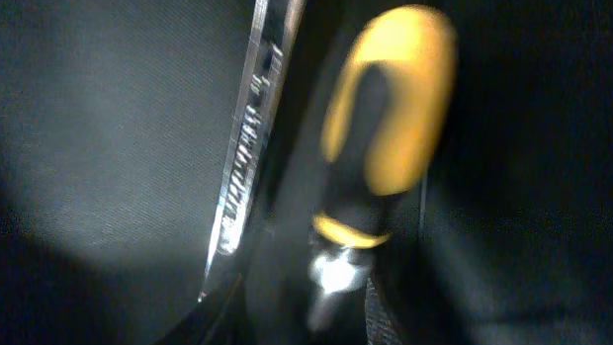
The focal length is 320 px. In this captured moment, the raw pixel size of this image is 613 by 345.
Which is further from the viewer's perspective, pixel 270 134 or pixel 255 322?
pixel 255 322

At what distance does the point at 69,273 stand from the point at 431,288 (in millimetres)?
129

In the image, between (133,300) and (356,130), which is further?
(133,300)

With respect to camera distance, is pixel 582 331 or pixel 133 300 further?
pixel 133 300

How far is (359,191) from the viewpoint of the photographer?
96 millimetres

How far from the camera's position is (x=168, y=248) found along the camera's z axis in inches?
4.42

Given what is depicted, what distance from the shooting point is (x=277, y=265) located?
4.91 inches

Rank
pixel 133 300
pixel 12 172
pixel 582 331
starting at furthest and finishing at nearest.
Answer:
1. pixel 133 300
2. pixel 12 172
3. pixel 582 331

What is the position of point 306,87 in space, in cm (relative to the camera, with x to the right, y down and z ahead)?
(0.0, -2.8, 10.5)

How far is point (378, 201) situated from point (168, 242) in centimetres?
7.3

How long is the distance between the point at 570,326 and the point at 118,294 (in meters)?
0.135

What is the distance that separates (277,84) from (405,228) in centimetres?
7.7

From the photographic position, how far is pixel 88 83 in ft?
0.297

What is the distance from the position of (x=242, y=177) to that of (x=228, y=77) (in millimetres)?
32

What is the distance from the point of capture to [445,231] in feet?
0.377

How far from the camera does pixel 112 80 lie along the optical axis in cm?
9.2

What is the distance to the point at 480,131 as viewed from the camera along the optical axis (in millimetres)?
98

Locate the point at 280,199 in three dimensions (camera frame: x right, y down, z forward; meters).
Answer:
(-0.009, 0.010, 0.116)

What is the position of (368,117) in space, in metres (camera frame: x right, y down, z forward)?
(0.017, -0.015, 0.089)

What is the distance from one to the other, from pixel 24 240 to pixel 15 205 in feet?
0.040

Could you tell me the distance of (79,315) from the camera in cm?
11.2

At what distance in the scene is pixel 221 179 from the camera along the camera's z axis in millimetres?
109

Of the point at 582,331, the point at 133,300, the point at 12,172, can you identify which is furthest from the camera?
the point at 133,300
